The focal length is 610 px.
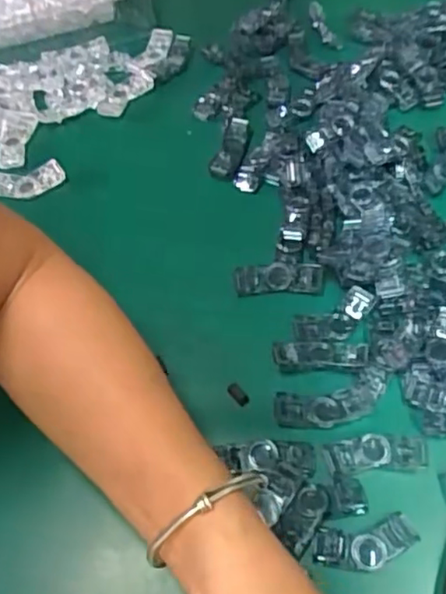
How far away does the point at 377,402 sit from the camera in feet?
1.216

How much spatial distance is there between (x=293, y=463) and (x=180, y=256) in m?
0.173

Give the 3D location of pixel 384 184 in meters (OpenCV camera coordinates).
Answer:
(0.122, -0.084, 0.463)

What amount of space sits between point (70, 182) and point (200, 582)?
35.2cm

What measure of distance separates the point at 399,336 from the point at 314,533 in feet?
0.440

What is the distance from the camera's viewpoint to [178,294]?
42.6 centimetres

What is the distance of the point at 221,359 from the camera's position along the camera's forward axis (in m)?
0.390

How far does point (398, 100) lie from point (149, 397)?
14.34 inches

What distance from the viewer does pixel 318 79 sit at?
0.527 metres

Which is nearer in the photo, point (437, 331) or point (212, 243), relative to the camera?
point (437, 331)

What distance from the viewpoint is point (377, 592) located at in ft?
1.025

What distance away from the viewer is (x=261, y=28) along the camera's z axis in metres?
0.572

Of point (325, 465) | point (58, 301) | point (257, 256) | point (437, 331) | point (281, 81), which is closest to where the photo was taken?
point (58, 301)

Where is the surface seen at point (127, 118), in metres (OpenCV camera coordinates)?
(-0.082, -0.152, 0.530)

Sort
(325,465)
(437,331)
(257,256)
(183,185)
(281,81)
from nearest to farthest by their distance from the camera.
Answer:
(325,465)
(437,331)
(257,256)
(183,185)
(281,81)

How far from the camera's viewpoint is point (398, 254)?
1.378ft

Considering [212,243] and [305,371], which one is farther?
[212,243]

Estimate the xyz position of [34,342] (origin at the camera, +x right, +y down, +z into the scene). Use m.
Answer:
(-0.093, 0.023, 0.302)

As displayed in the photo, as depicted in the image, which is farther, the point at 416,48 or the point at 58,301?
the point at 416,48

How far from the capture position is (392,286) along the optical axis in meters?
0.403

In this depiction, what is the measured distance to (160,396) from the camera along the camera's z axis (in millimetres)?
291

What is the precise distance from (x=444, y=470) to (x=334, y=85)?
1.033 feet

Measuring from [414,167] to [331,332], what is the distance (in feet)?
0.522
